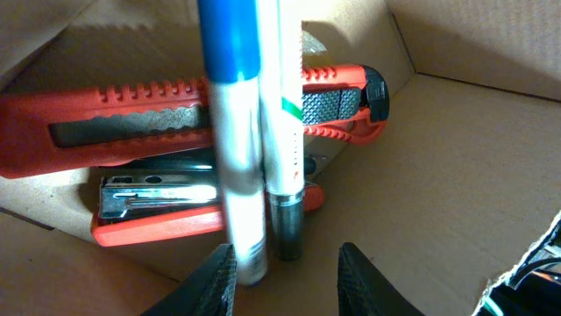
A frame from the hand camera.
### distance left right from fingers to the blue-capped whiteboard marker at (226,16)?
1.3 centimetres to the left

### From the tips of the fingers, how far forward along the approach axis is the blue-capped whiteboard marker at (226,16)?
1.1 centimetres

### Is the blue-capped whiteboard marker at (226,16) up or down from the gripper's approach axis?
up

